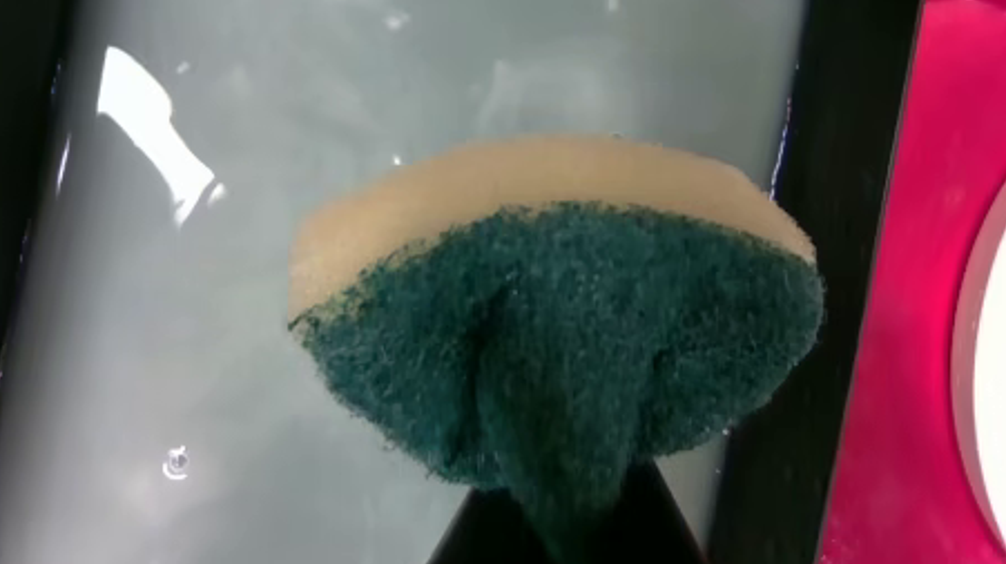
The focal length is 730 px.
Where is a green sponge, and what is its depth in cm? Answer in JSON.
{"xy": [556, 342], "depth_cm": 7.3}
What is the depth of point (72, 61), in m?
0.160
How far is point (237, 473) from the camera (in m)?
0.170
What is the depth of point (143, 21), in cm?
16.3
